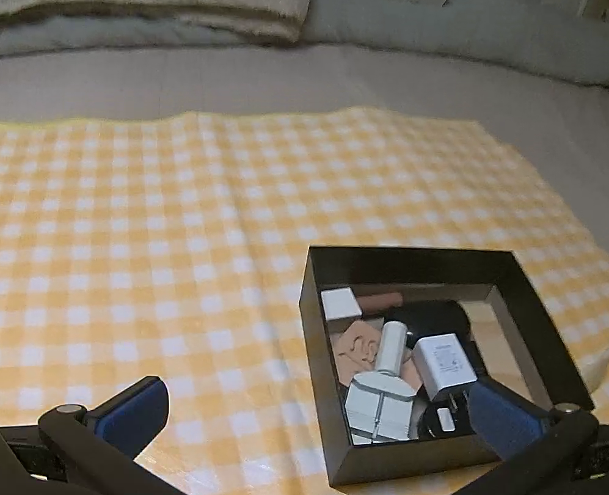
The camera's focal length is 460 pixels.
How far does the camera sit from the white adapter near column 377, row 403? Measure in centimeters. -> 29.4
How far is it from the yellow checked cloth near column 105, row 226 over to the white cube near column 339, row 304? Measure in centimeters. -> 24.6
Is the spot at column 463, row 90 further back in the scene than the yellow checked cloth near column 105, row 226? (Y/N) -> Y
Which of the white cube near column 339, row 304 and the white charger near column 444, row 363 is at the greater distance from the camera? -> white cube
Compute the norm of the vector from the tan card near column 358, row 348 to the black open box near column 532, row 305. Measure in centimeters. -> 15.8
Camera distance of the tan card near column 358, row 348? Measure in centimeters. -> 34.9
